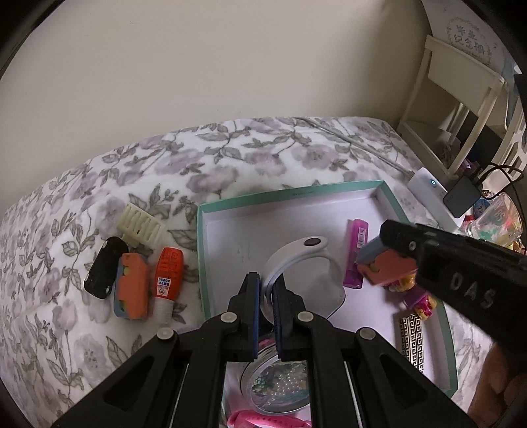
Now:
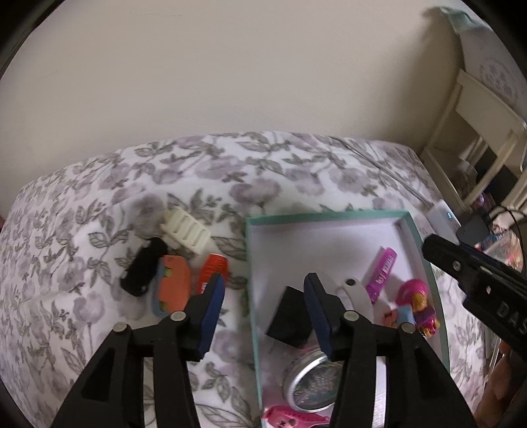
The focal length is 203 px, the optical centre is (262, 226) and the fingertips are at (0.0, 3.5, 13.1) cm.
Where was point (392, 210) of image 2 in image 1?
[364, 181]
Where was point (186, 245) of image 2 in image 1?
[142, 242]
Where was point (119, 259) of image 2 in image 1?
[87, 265]
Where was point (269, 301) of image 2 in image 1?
[228, 292]
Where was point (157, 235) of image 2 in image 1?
[117, 236]
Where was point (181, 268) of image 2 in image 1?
[137, 265]
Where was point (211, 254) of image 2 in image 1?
[165, 248]
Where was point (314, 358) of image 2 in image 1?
[269, 357]
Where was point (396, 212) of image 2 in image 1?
[369, 182]
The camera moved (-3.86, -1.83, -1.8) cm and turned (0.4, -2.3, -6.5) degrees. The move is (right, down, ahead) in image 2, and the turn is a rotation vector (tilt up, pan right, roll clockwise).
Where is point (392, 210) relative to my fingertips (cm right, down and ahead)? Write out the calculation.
Same point in image 1: (364, 181)
Lens distortion: too large to triangulate
Estimated depth ~ 23.8 cm
Right of the camera ~ 17.9 cm
Down from the camera ~ -2.1 cm
From the fingertips = (right, down, depth) - fingertips = (17.9, -2.1, 23.8) - (0.0, 3.5, 13.1) = (17.9, -5.6, 10.7) cm
If I closed now, would that point be between the fingertips? no
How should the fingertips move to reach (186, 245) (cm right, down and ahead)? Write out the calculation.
Same point in image 1: (142, 242)
Lens distortion: too large to triangulate
Estimated depth ~ 20.1 cm
Right of the camera ~ -8.0 cm
Down from the camera ~ 2.0 cm
From the fingertips = (right, down, depth) - fingertips = (-8.0, 2.0, 20.1) - (0.0, 3.5, 13.1) = (-8.0, -1.5, 7.0) cm
If I closed now, would that point be between the fingertips? no
